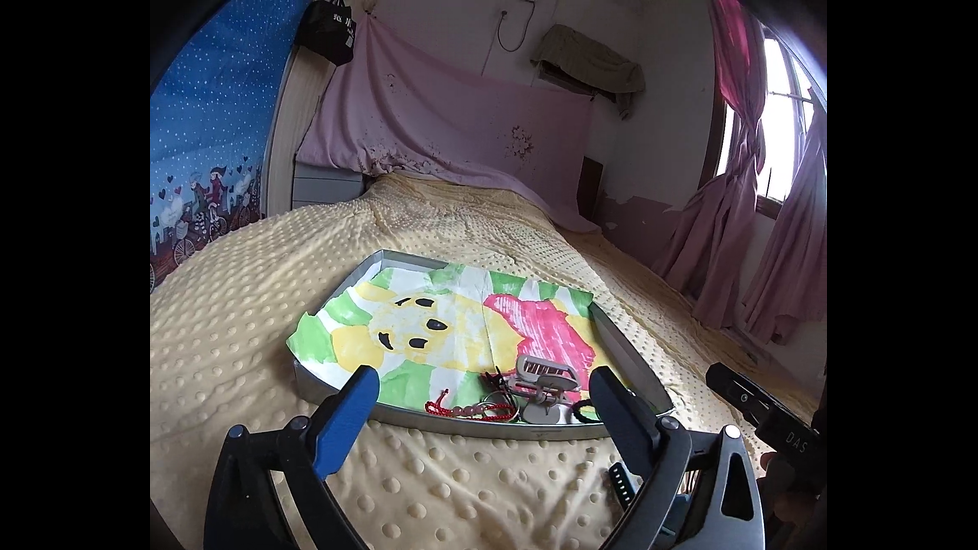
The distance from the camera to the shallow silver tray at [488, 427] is 156mm.
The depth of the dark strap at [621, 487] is 138mm.
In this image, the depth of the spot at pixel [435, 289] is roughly 347mm.
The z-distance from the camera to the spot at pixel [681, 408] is 247mm.
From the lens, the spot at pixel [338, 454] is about 65mm away.
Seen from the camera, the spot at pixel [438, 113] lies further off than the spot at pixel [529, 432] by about 1094mm.
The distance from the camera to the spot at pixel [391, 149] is 1120mm.
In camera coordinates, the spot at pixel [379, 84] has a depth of 1047mm.
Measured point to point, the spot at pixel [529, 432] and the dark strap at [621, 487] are 93mm apart.
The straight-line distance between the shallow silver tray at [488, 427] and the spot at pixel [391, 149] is 1356mm.
